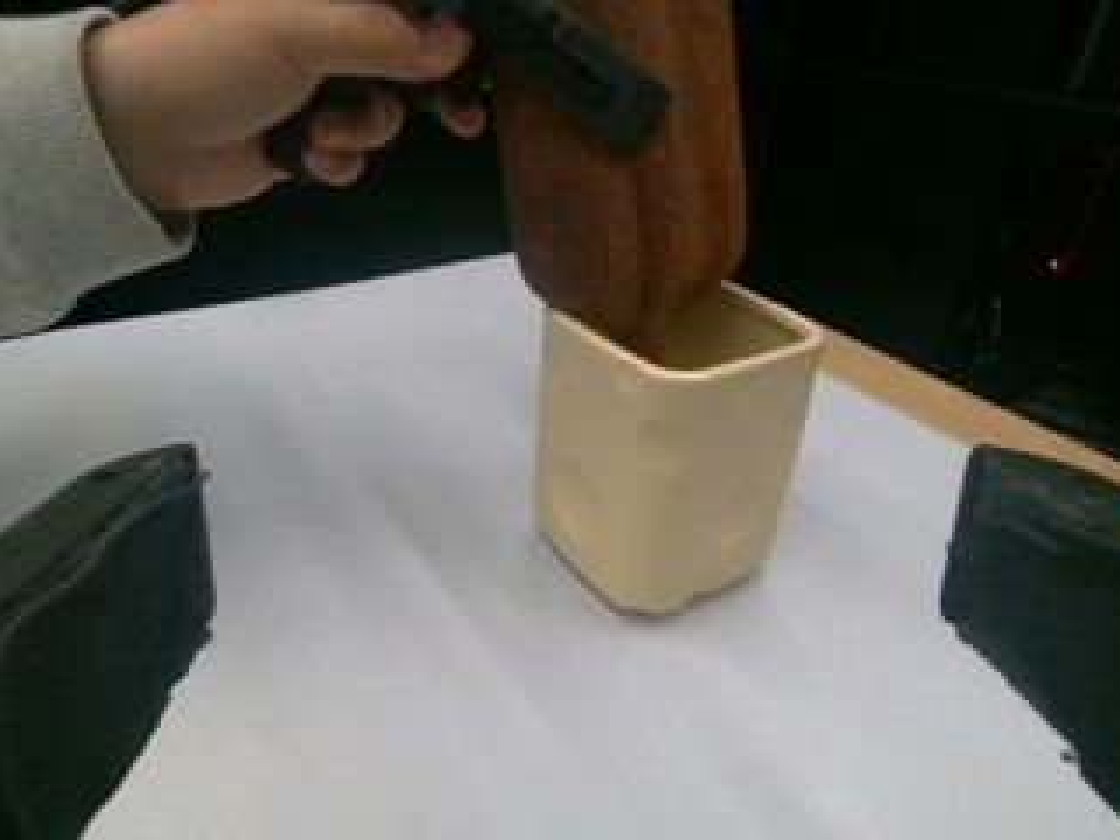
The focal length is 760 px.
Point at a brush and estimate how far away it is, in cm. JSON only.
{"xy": [624, 194], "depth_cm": 25.3}
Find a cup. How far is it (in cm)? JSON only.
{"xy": [670, 456], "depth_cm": 25.2}
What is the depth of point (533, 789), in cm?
23.6
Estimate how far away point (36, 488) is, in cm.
35.8
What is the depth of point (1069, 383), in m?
1.71
